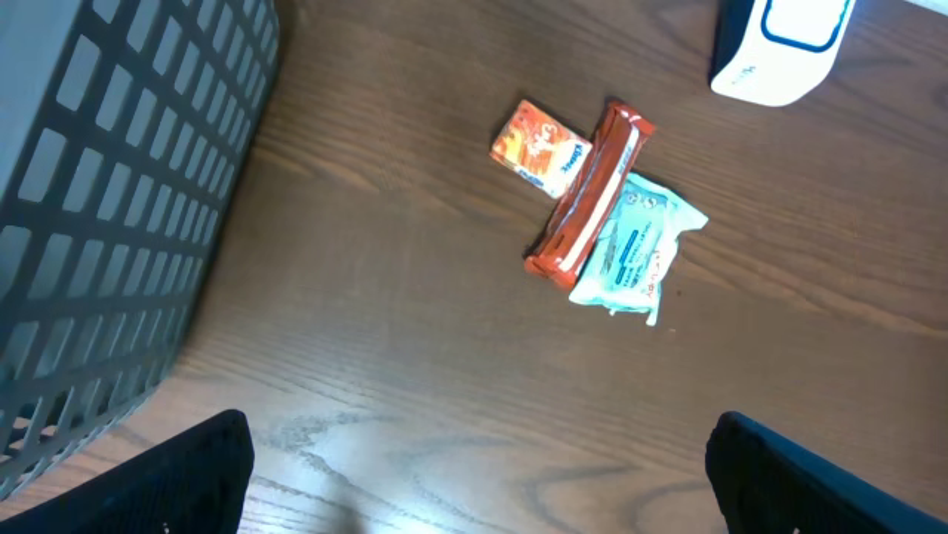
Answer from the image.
> In camera terms, the target is the orange snack packet at <541, 150>: what left/right, up/down and forward/back move should the teal packet at <637, 242> make to get there?
(1) 9cm to the left; 8cm up; 1cm back
(2) 9cm to the left; 8cm down; 1cm back
(3) 9cm to the right; 8cm down; 1cm back
(4) 9cm to the right; 8cm up; 1cm back
1
> The orange snack packet at <541, 150> wider than 4cm?
(1) Yes
(2) No
1
